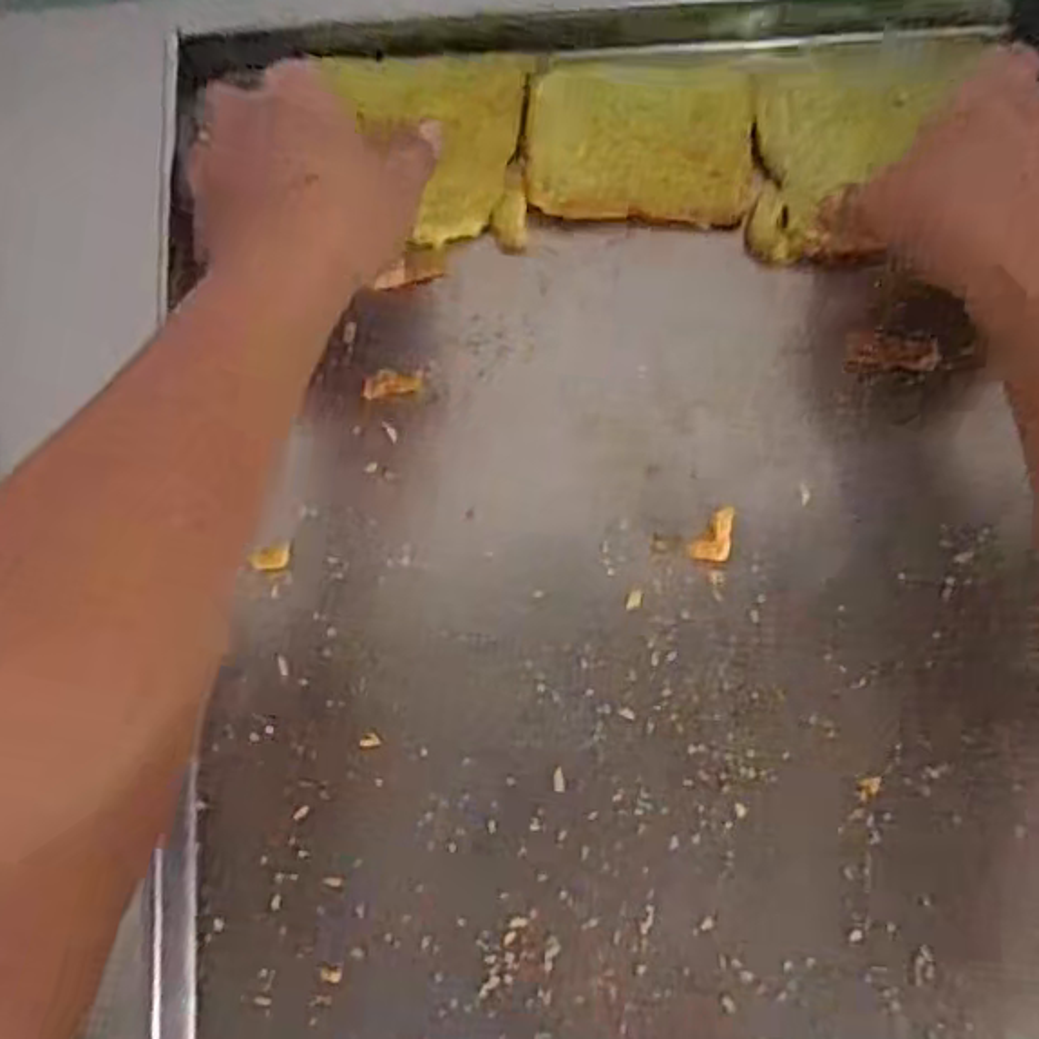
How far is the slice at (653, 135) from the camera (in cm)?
45.5
